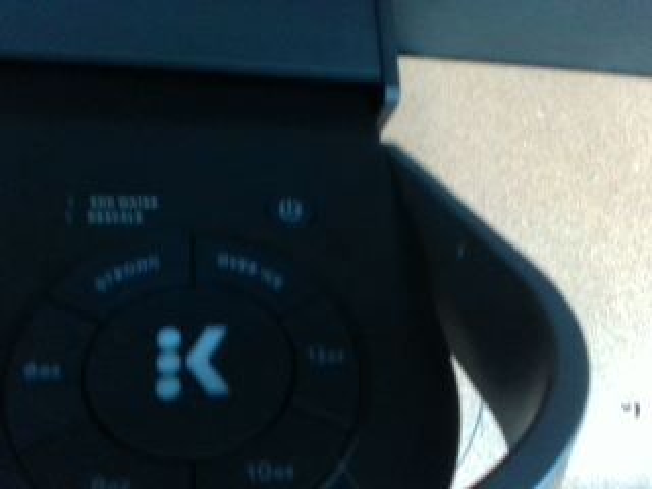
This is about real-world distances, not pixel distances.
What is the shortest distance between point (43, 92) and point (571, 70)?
53.4cm

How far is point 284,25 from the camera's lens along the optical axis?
0.18 metres

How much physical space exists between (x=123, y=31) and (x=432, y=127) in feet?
1.30

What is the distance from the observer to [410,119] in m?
0.53

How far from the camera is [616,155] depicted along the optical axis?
0.57 metres

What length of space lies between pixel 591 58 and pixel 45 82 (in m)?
0.52

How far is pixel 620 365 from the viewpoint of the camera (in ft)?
1.67

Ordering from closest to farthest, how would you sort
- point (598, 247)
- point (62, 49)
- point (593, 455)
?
1. point (62, 49)
2. point (593, 455)
3. point (598, 247)

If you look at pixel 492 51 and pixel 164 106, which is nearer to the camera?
pixel 164 106

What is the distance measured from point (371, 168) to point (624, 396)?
0.42m

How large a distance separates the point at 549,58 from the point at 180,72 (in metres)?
0.47

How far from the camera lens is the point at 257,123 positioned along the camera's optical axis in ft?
0.55

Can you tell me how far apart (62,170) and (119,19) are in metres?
0.04

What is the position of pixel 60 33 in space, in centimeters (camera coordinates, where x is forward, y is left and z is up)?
(16.1, 7.1, 5.4)

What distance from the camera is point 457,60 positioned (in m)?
0.56

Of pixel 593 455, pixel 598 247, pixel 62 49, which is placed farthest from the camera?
pixel 598 247

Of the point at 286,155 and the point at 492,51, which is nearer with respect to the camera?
the point at 286,155

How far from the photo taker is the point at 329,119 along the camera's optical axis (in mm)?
171

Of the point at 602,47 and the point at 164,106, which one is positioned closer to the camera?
the point at 164,106

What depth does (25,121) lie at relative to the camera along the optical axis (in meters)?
0.15

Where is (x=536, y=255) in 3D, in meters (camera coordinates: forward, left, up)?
(0.522, -0.167, -0.010)

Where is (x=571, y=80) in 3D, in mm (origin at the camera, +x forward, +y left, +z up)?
(583, -218, 152)

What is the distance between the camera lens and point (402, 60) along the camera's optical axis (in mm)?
548
